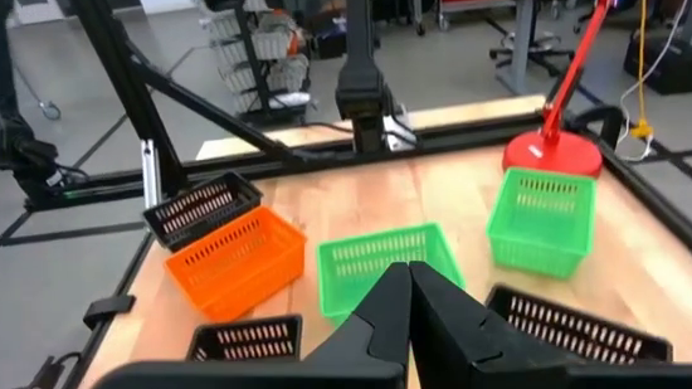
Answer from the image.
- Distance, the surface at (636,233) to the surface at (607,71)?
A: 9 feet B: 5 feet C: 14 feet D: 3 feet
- A
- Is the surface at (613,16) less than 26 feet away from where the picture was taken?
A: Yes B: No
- A
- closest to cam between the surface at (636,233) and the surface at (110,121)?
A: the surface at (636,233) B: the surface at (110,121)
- A
